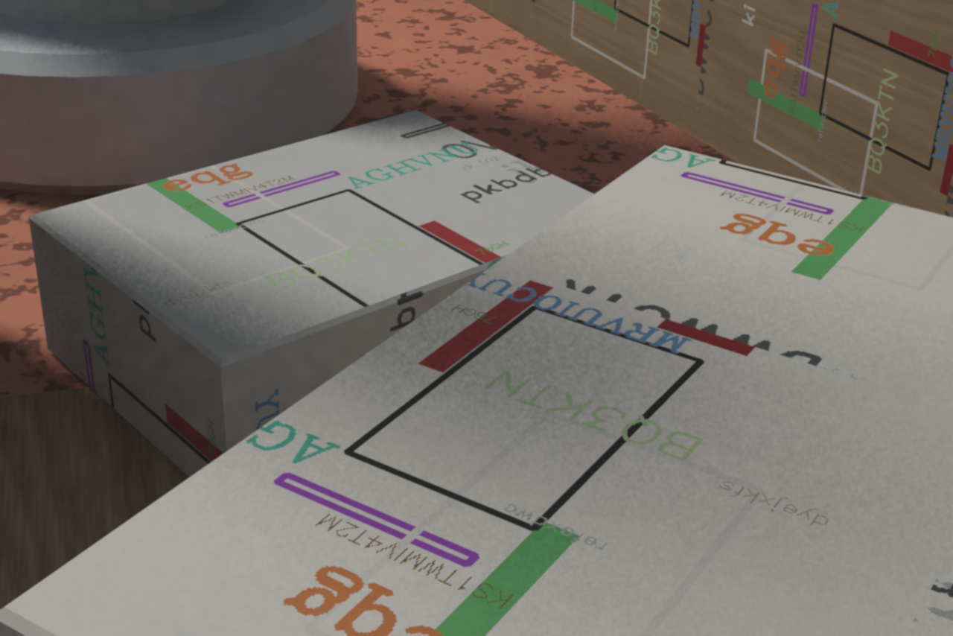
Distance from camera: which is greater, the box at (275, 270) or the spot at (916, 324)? The box at (275, 270).
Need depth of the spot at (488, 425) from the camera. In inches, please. 5 in.
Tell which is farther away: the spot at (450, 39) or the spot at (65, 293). The spot at (450, 39).
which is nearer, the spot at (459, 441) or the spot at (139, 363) The spot at (459, 441).
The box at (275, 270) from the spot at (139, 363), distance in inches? 1 in.
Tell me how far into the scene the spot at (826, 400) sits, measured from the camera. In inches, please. 6 in.
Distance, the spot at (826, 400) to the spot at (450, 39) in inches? 13 in.
